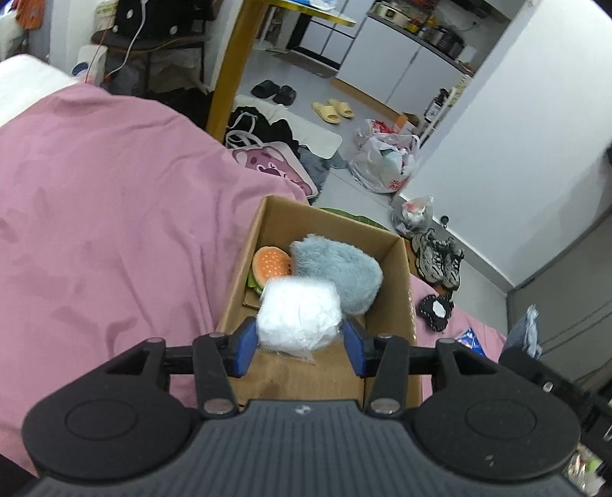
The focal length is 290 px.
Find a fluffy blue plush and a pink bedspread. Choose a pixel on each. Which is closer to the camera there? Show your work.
Fluffy blue plush: pixel (355, 273), depth ≈ 26.3 cm
Pink bedspread: pixel (126, 213), depth ≈ 29.6 cm
Comparison: 26.3 < 29.6
Answer: fluffy blue plush
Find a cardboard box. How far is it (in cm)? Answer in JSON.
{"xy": [281, 221], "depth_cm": 29.9}
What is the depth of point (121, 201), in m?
0.301
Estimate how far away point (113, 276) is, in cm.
25.2
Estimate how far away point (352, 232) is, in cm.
29.7
